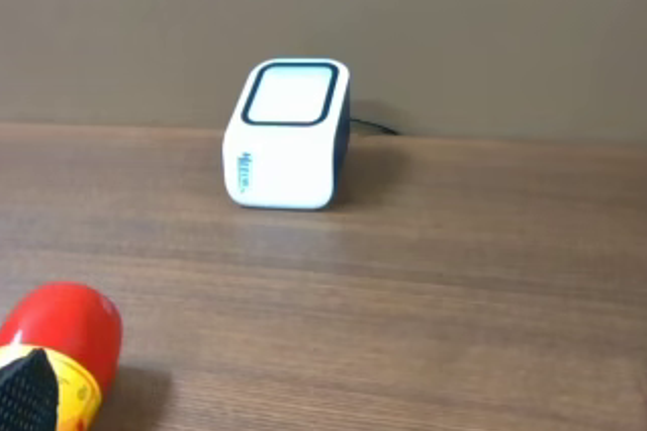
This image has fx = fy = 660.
To stop the white barcode scanner from being pushed sideways into the red-and-yellow bottle at [65, 320], which side of the white barcode scanner should a stopper go on, right or left, as the camera sees it?
Answer:
left
In pixel coordinates, is x of the red-and-yellow bottle at [65, 320] minus x of the white barcode scanner positive or negative?
Answer:
negative
